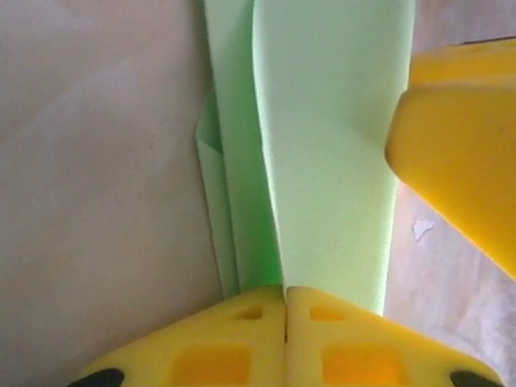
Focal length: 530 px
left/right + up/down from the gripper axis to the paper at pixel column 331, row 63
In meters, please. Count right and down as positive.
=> (0.008, -0.039)
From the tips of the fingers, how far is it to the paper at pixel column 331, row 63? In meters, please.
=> 0.045
